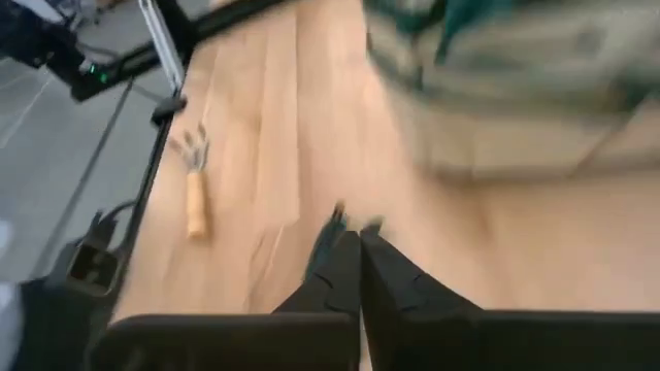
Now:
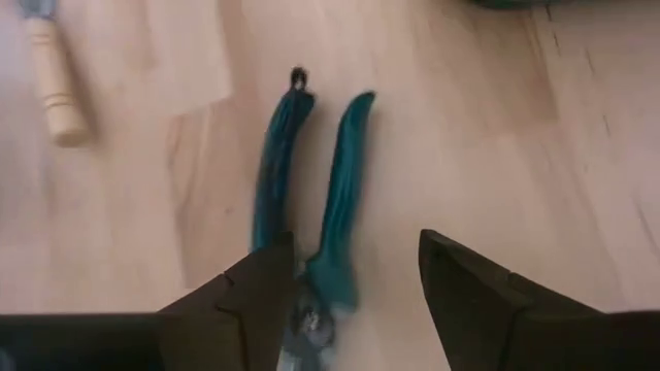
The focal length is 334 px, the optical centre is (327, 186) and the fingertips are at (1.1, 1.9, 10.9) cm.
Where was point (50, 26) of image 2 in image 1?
[199, 177]
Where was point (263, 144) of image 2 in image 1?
[311, 248]
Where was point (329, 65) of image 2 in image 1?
[358, 205]
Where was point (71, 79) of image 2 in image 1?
[204, 205]
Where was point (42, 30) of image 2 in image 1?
[195, 179]
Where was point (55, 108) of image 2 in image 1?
[192, 219]
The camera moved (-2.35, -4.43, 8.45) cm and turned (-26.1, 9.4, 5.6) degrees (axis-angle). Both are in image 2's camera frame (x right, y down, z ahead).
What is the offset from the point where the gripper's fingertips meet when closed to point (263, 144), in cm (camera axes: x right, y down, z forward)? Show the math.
Same point in image 1: (311, 248)
Lens distortion: small
Corrected for the turn = (311, 248) rotated by (26.1, -9.4, -5.6) degrees = (252, 97)
Parallax in y = 97 − 144 = -47 px
Pixels from centre = 97 − 186 = -89 px
Depth = (focal length × move down − pixels from centre × move ahead) ÷ parallax = (334 × (-4.43) − (-89) × 8.45) ÷ (-47) = (-1479.62 − (-752.05)) ÷ (-47) = -727.57 ÷ (-47) = 15.5 cm
Right of the camera = (x − centre x) × depth ÷ focal length = (263 − 327) × 15.5 ÷ 334 = -3.0 cm
Down from the camera = (y − centre y) × depth ÷ focal length = (144 − 186) × 15.5 ÷ 334 = -1.9 cm
From the fingertips = (right, down, depth) − fingertips = (-3.0, -1.9, 15.5) − (1.1, 1.9, 10.9) = (-4.1, -3.8, 4.6) cm
Between the fingers? no
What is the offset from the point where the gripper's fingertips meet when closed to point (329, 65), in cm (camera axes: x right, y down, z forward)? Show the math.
Same point in image 1: (358, 205)
Lens distortion: small
Corrected for the turn = (358, 205) rotated by (26.1, -9.4, -5.6) degrees = (296, 45)
Parallax in x = 296 − 329 = -33 px
Pixels from centre = 296 − 327 = -31 px
Depth = (focal length × move right − pixels from centre × move ahead) ÷ parallax = (334 × (-2.35) − (-31) × 8.45) ÷ (-33) = (-784.9 − (-261.95)) ÷ (-33) = -522.95 ÷ (-33) = 15.8 cm
Right of the camera = (x − centre x) × depth ÷ focal length = (329 − 327) × 15.8 ÷ 334 = 0.1 cm
Down from the camera = (y − centre y) × depth ÷ focal length = (65 − 186) × 15.8 ÷ 334 = -5.7 cm
From the fingertips = (right, down, depth) − fingertips = (0.1, -5.7, 15.8) − (1.1, 1.9, 10.9) = (-1.0, -7.6, 4.9) cm
Between the fingers? no
